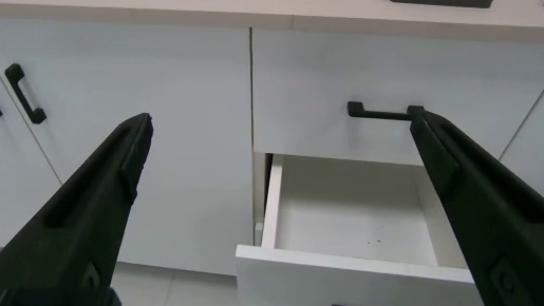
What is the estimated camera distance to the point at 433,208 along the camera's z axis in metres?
0.638

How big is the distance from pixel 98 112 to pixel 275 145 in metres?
0.274

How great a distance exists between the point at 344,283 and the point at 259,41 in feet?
1.033

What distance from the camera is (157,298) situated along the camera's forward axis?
0.835 m

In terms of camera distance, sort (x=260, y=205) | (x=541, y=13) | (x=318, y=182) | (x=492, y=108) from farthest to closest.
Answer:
(x=318, y=182) → (x=260, y=205) → (x=492, y=108) → (x=541, y=13)

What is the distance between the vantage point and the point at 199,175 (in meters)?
0.586

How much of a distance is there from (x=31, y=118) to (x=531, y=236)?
1.993 ft

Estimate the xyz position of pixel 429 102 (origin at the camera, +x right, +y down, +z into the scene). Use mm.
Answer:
(207, -66, 457)

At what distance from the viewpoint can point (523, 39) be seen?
375mm

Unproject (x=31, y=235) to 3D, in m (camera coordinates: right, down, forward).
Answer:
(-0.054, 0.019, 0.075)

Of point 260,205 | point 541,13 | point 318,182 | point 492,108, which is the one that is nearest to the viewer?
point 541,13

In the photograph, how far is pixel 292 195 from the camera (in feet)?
2.264

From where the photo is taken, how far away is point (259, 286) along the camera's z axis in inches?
17.88

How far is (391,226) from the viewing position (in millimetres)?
652

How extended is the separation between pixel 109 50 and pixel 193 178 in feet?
0.821

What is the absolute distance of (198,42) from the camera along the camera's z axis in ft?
1.380

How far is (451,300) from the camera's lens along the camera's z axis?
1.415 feet

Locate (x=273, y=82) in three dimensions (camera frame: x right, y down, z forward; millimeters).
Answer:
(1, -93, 452)

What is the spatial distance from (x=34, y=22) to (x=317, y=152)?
1.386 ft

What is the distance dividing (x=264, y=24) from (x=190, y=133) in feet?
0.710

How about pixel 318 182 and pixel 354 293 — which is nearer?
pixel 354 293

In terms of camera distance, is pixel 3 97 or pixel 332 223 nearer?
pixel 3 97
